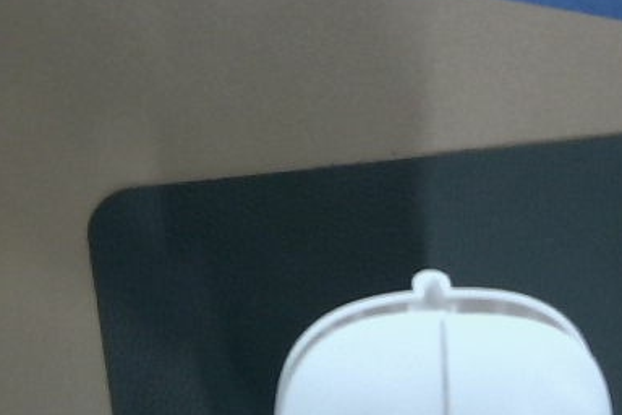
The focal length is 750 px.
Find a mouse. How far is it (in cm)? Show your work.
Position in the image: (438, 402)
Opposite edges: (277, 396), (609, 396)
Size in pixels = 609 - 277 = 332 px
Physical size ≈ 5.9 cm
Distance = focal length × physical size / size in pixels = 750 × 5.9 / 332 = 13.3 cm
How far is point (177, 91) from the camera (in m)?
0.18
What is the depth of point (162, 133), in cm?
18.0
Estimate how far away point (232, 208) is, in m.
0.19
